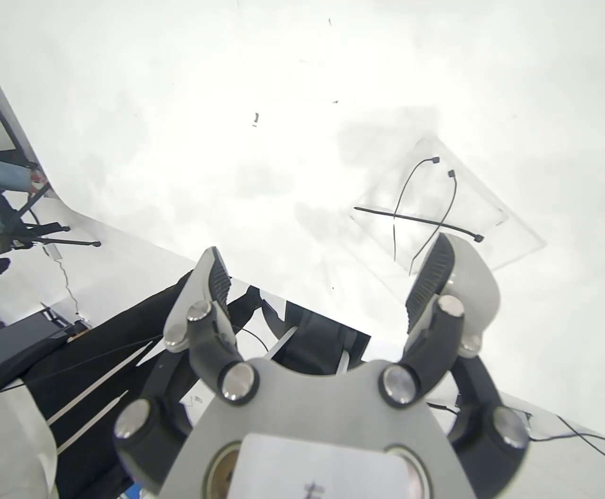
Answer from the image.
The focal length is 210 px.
[request] Check which of the white table seen at column 190, row 117 and the point at column 556, row 465 is farther from the camera.
[reply] The point at column 556, row 465.
[request] Please report the distance between the lens and the point at column 325, row 139.
[reply] Approx. 175 mm.
[request] quick q: the point at column 91, row 24 farther from cam than the point at column 151, row 248?
[reply] Nope.
[request] Say the depth of the point at column 549, row 432.
[reply] Approx. 966 mm.
